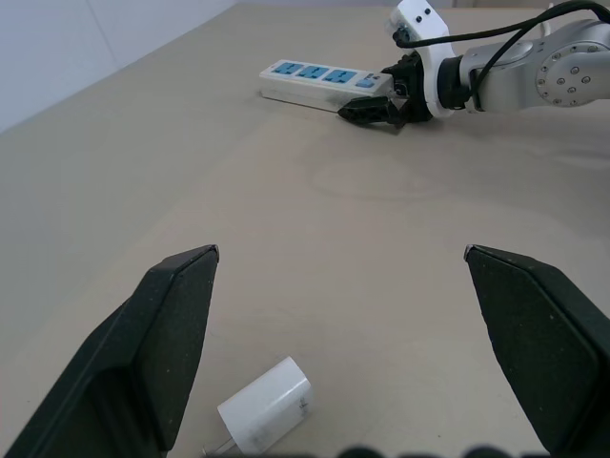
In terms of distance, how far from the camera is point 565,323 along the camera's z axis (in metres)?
0.064

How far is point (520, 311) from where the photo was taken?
7.8 centimetres

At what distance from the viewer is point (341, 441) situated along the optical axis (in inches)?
7.60

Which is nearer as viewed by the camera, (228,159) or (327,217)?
(327,217)

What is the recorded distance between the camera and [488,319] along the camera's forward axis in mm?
93

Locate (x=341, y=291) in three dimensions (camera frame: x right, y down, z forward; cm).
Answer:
(2.6, 4.2, 26.1)

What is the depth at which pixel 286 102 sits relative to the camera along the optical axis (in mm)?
480

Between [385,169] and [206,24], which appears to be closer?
[385,169]

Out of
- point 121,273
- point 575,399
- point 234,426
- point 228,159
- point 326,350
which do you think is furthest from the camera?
point 228,159

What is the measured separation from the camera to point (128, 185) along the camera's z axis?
15.07 inches

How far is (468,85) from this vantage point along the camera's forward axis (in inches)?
13.43

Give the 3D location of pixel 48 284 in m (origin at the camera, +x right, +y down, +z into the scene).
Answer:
(-0.207, 0.043, 0.298)

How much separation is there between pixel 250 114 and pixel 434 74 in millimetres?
219

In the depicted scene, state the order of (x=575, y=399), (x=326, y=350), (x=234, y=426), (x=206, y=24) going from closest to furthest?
(x=575, y=399), (x=234, y=426), (x=326, y=350), (x=206, y=24)

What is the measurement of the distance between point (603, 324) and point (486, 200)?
0.268m

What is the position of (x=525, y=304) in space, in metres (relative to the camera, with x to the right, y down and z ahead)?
(0.045, 0.015, 0.076)

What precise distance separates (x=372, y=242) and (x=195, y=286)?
0.717ft

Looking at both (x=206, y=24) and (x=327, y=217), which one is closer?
(x=327, y=217)

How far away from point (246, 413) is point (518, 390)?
0.131 m

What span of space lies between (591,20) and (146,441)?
38.5 centimetres

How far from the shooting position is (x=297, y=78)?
0.458 meters

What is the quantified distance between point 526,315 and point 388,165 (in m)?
0.295

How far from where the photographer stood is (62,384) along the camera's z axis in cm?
5.6
